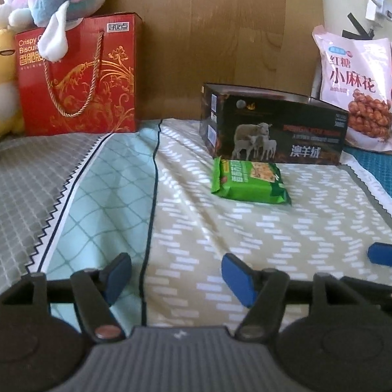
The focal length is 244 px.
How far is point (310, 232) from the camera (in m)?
0.191
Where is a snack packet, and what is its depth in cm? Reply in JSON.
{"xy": [251, 182], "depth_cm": 22.0}
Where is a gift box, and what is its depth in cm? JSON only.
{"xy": [79, 75], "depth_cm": 31.7}
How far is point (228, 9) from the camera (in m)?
0.337
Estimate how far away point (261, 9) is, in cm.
32.9
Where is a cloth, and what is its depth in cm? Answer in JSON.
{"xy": [206, 226], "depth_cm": 18.9}
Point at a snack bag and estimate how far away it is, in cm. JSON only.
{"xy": [360, 88], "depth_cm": 31.7}
